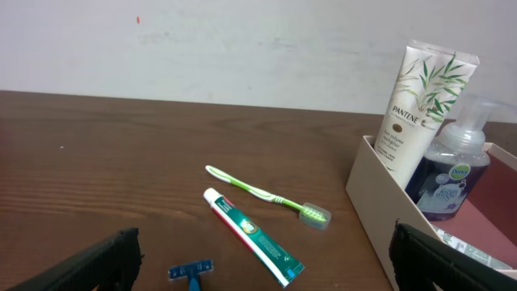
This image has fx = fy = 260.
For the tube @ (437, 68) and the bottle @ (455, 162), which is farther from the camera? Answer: the bottle
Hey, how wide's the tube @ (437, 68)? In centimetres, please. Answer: 5.8 cm
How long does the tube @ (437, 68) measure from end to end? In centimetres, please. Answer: 12.9 cm
